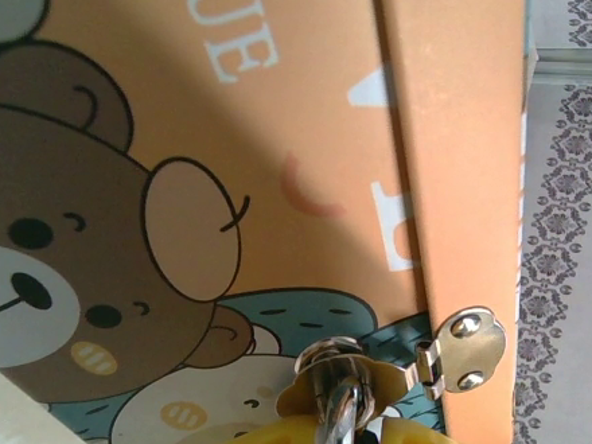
Between point (259, 419) and the orange-and-blue tin @ (187, 129), which is nearer the lens?
1. the orange-and-blue tin @ (187, 129)
2. point (259, 419)
1
Depth reading at point (24, 318)?
1. 15 inches
2. 33 inches
3. 3 inches
4. 7 inches
3
What depth would a depth sensor at the camera report for point (14, 289)?
1. 3 inches
2. 2 inches
3. 1 inch
1
What's the range from the camera to point (346, 440)?
1. 3 inches
2. 5 inches
1
Of point (556, 245) and point (144, 293), which is a longer way from the camera?
1. point (144, 293)
2. point (556, 245)
2
What is the depth value of point (342, 439)?
1. 5 inches
2. 3 inches
3. 2 inches
2
